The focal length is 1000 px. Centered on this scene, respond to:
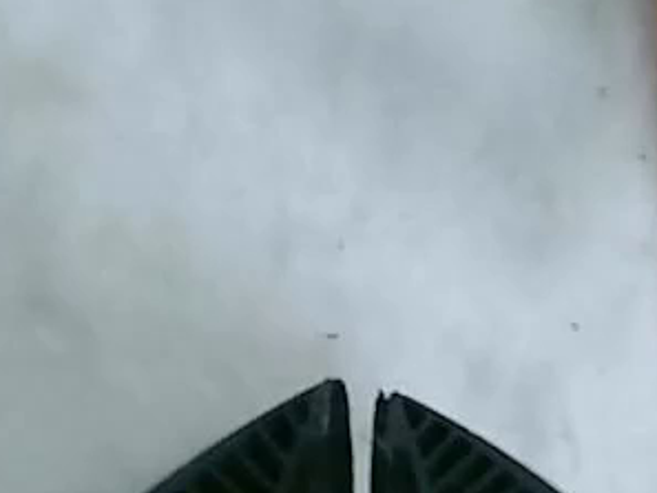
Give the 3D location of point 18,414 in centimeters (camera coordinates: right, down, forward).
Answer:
(-5.1, 2.8, 17.0)

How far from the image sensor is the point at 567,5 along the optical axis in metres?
0.171

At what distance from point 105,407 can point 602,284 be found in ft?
0.284

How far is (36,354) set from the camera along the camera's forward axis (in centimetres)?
17.0

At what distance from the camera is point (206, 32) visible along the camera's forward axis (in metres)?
0.171

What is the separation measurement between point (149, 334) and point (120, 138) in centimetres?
3.3

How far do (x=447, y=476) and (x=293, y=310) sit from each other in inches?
2.41

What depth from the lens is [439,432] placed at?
0.412 feet

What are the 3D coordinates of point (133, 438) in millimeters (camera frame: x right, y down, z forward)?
(-32, 32, 170)

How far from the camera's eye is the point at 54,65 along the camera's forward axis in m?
0.171

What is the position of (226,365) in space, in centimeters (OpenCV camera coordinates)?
(-1.7, 2.0, 17.0)

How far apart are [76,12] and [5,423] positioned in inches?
2.74

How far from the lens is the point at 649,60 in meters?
0.170

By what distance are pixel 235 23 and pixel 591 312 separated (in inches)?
3.08

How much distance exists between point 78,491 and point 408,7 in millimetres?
98

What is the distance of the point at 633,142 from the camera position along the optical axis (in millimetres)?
170

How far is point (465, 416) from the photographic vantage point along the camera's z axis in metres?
0.169

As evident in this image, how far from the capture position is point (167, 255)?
6.71 inches
